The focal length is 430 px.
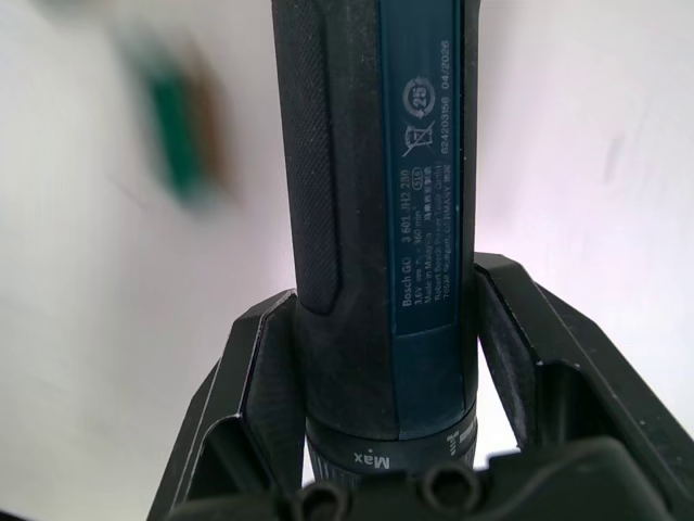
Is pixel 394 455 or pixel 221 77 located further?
pixel 221 77

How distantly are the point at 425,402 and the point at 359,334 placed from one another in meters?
0.019

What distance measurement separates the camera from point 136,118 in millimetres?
154

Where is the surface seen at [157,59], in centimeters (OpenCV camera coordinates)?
(-6.6, -6.9, 14.5)

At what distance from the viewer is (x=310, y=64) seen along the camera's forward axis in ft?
0.214

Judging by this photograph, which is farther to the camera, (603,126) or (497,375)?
(603,126)

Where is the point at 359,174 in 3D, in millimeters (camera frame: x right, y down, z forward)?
(2, -13, 67)

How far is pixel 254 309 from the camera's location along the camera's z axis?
8.7cm

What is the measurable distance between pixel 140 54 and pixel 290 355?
12.5 cm

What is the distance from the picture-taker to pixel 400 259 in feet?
0.230

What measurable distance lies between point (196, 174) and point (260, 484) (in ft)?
0.387

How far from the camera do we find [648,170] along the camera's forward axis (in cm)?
12.5

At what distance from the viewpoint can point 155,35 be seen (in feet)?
0.470

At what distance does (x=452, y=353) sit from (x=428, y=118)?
1.66 inches

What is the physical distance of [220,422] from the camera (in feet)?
0.202

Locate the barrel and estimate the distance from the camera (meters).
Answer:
[381, 164], 0.066 meters

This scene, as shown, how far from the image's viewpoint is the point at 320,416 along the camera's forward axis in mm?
85

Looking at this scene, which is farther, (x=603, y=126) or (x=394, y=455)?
(x=603, y=126)
